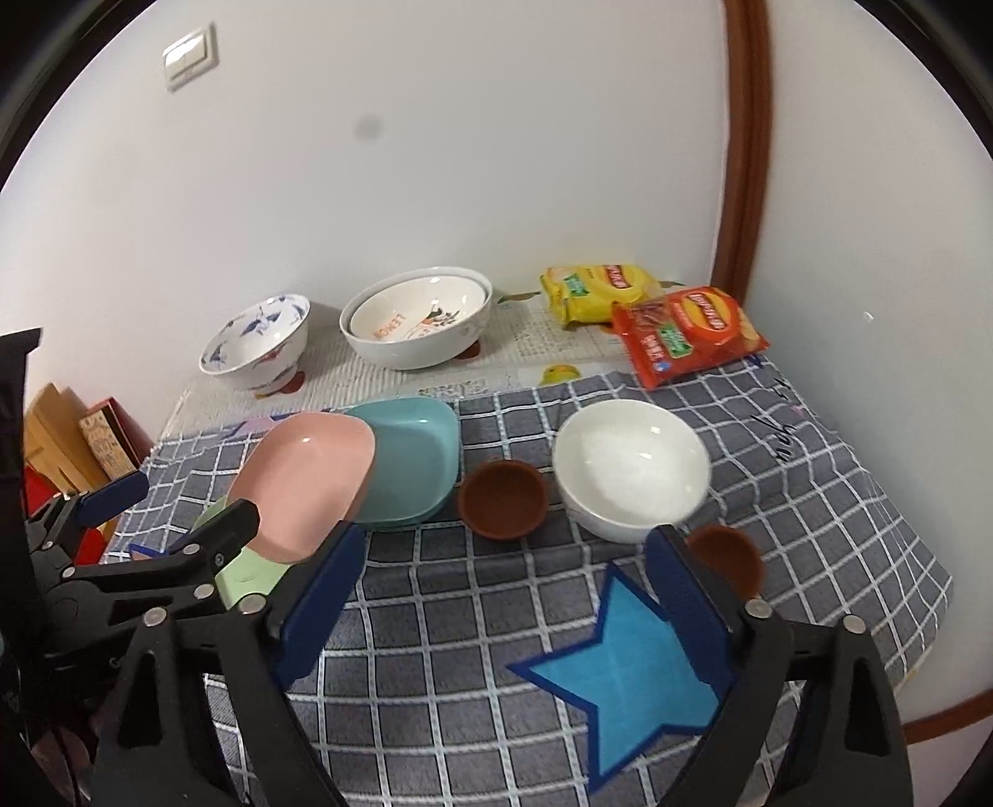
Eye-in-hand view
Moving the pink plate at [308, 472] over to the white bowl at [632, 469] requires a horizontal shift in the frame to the right.
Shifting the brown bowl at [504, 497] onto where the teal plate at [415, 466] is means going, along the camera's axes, 0.084 metres left, 0.020 metres up and 0.044 metres forward.
